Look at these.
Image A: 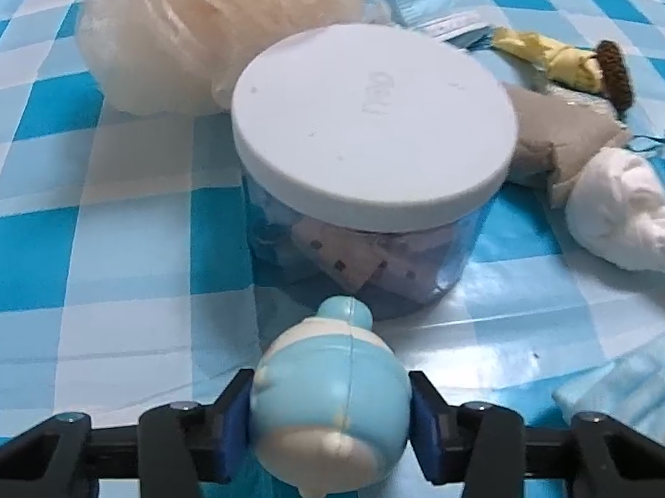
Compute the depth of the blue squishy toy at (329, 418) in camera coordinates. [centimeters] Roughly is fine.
12
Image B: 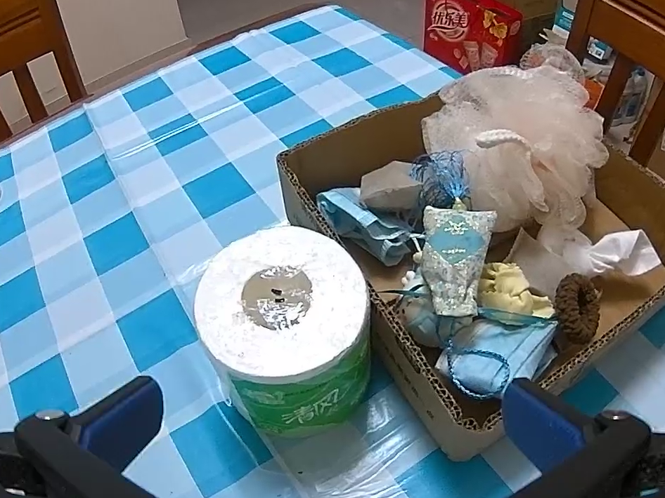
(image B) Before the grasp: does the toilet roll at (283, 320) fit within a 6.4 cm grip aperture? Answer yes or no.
no
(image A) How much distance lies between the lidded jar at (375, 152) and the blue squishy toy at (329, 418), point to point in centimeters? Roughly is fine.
8
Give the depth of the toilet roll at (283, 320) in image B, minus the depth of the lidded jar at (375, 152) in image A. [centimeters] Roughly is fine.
12
